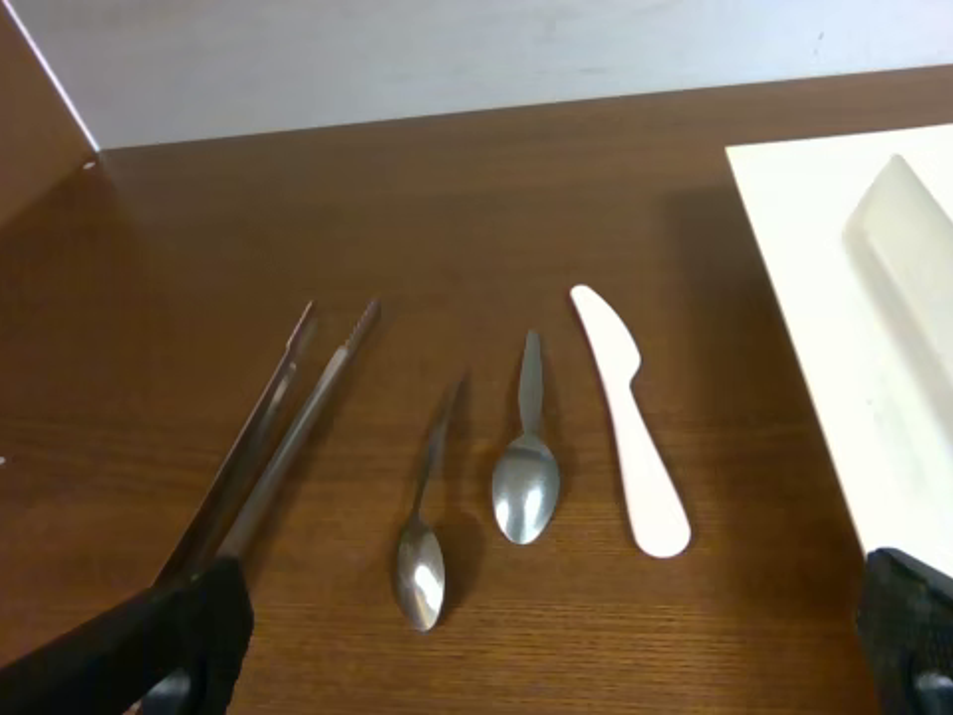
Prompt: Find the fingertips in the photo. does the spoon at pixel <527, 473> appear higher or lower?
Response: higher

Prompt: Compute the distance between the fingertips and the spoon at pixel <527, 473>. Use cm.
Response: 18 centimetres

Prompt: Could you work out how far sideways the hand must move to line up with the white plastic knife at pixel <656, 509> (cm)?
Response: right by 4 centimetres

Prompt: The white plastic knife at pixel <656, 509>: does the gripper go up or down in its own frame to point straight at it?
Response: down

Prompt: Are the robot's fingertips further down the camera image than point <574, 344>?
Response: yes

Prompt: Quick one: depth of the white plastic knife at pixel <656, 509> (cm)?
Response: 26 centimetres

